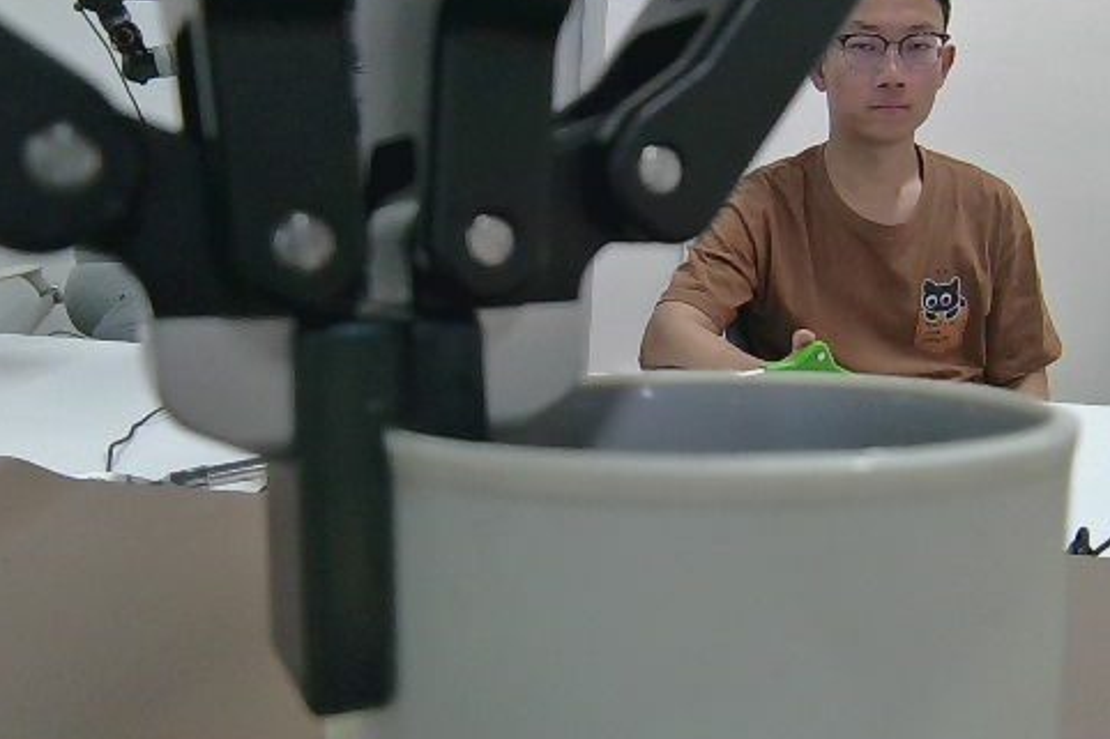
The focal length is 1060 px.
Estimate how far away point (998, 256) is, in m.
1.515
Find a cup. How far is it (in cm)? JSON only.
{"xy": [731, 625], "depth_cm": 9.2}
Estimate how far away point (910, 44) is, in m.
1.370
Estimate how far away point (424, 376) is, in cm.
11.4
